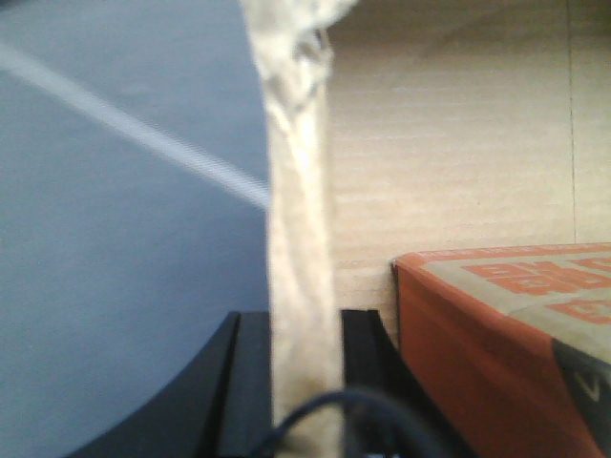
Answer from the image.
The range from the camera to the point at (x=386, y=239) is 25.6 cm.
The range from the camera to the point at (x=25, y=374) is 46.0 cm.
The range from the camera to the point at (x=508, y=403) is 14.9 cm.
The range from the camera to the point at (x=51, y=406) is 44.7 cm.
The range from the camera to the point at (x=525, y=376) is 13.6 cm.
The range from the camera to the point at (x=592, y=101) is 26.8 cm.
